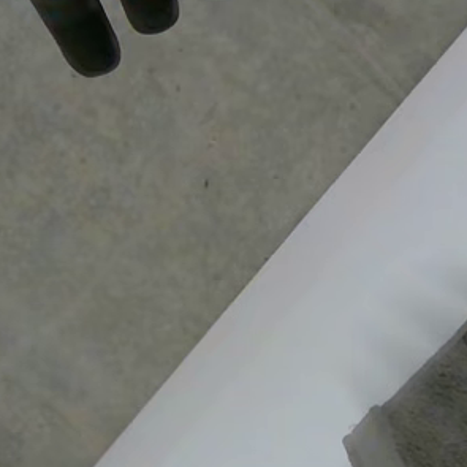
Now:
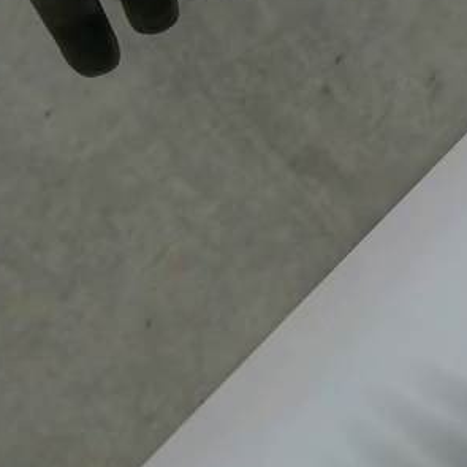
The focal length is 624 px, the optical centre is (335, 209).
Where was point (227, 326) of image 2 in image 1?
[284, 183]
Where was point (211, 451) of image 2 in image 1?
[283, 294]
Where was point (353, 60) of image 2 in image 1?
out of view
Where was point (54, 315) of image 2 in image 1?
[113, 180]
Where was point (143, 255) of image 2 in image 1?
[193, 115]
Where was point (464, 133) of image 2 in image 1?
out of view
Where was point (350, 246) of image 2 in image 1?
[403, 93]
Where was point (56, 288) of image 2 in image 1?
[111, 153]
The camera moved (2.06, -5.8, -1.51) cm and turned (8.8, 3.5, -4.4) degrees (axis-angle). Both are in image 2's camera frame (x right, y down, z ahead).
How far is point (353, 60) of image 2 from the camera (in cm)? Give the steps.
Match in image 1: out of view, so can't triangulate
Depth by eye: about 70.3 cm
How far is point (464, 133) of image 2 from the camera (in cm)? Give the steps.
Match in image 1: out of view, so can't triangulate
Depth by eye: about 75.0 cm
